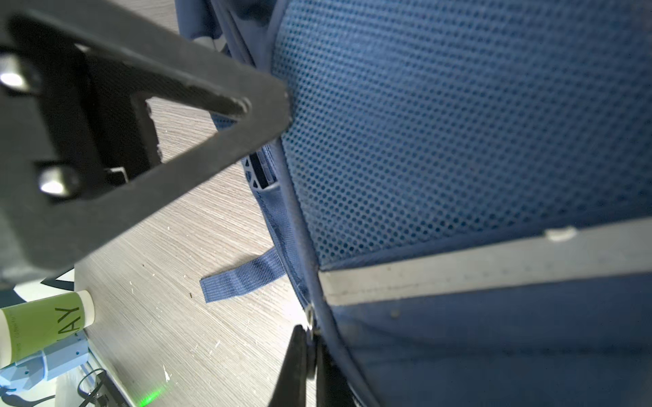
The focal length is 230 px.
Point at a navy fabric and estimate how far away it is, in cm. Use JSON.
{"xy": [234, 283], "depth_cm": 22.8}
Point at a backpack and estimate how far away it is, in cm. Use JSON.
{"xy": [417, 144], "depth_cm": 5.9}
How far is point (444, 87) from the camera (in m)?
0.056
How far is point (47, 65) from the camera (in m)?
0.055
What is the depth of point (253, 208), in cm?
21.2
